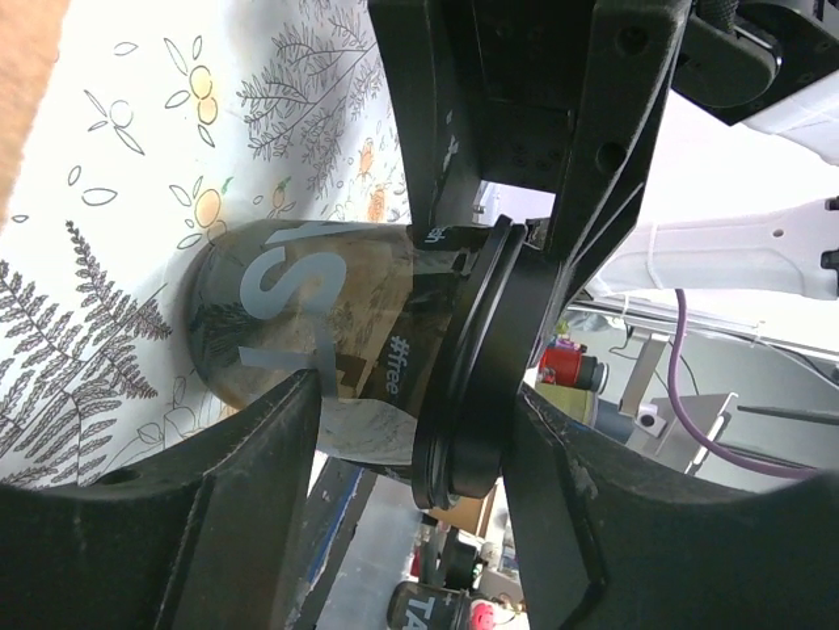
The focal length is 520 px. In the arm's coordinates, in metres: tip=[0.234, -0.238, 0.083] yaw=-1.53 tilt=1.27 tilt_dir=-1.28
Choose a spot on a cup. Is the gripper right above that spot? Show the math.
Cup: pixel (328, 328)
Spot straight below the gripper: (216, 338)
Error right in the image ≈ -0.004 m
Error up in the image ≈ 0.017 m
Image right, in the arm's axes = (cos(yaw), sin(yaw)) = (cos(-1.53), sin(-1.53)) = (0.041, -0.999)
Image up, in the arm's axes = (-sin(yaw), cos(yaw)) = (0.999, 0.041)
Move = error right × image right + error up × image up = -0.004 × (0.041, -0.999) + 0.017 × (0.999, 0.041) = (0.017, 0.005) m
Target = tip + move = (0.234, -0.238) + (0.017, 0.005) = (0.251, -0.233) m
Distance to move = √(0.017² + 0.005²) = 0.018 m
Lined up (within 0.02 m)? 0.018 < 0.02, so yes
